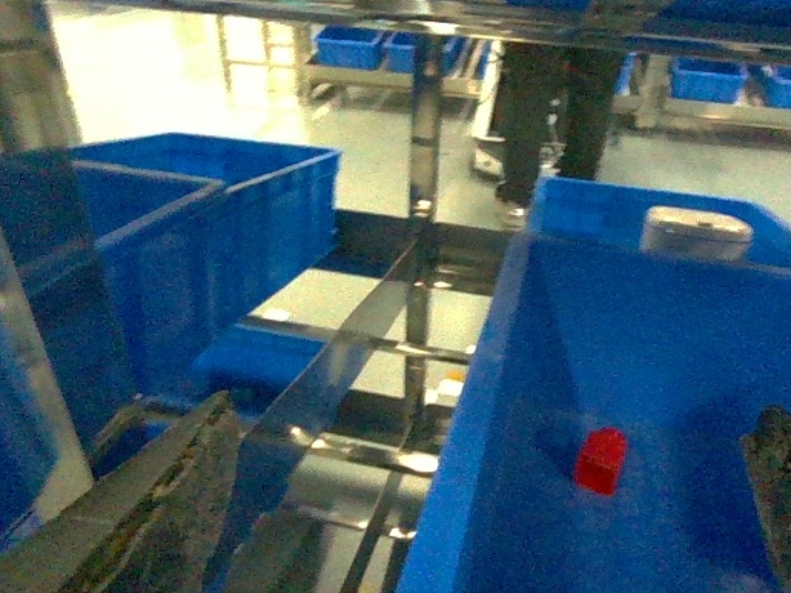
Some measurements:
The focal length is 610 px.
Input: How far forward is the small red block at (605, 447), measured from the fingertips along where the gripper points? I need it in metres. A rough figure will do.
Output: Approx. 0.28 metres.
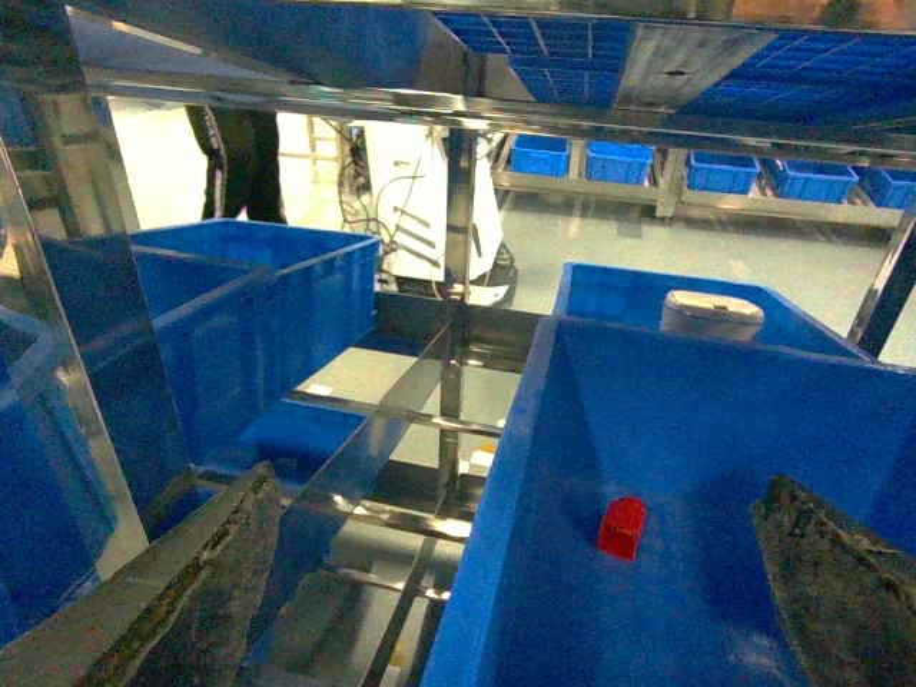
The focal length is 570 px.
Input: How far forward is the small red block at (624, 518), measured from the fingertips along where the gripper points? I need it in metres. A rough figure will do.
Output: Approx. 0.28 metres.
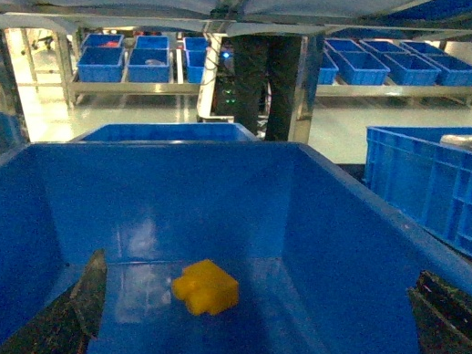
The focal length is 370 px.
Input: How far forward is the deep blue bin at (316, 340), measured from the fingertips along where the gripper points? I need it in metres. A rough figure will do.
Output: Approx. 0.18 metres.
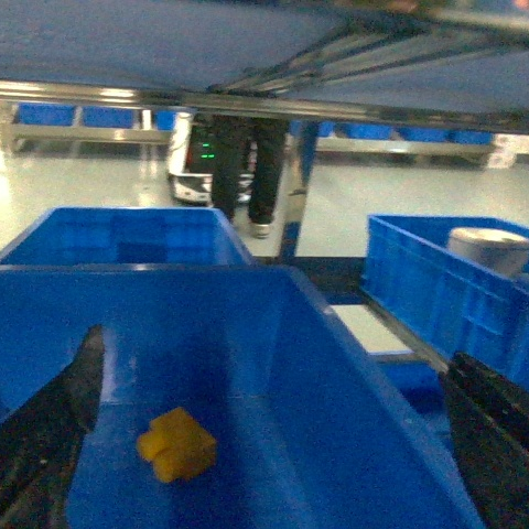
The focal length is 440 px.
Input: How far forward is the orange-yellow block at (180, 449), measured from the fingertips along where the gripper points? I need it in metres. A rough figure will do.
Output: Approx. 0.20 metres.
